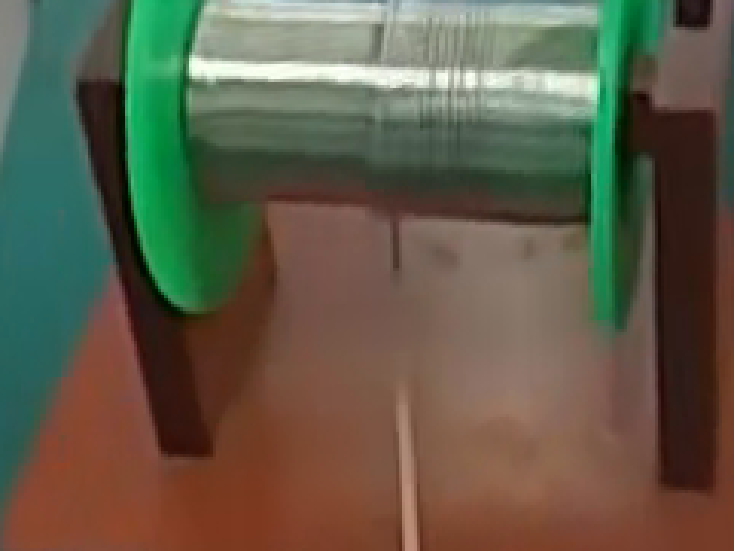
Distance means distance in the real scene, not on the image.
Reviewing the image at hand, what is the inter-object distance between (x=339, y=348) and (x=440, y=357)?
0.018m

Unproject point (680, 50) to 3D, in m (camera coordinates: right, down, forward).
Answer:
(0.046, -0.033, 0.296)

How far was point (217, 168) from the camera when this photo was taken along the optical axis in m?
0.326

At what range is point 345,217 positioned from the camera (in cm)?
37.6

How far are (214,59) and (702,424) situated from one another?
0.325 feet

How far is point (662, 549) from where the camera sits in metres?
0.335

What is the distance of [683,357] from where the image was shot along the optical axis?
1.091 feet

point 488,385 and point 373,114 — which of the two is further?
point 488,385

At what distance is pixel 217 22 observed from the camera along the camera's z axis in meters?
0.323

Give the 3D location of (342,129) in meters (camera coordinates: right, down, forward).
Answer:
(-0.004, -0.023, 0.319)

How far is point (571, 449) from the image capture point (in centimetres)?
34.7

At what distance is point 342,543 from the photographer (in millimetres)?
336

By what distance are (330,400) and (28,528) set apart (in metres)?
0.055

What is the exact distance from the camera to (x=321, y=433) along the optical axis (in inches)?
14.03

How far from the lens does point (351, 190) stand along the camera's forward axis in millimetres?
323

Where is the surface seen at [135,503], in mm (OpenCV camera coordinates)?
(-39, 39, 351)

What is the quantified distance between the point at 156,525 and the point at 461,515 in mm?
51

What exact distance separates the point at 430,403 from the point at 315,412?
2.0 cm

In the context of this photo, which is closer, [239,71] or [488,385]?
[239,71]
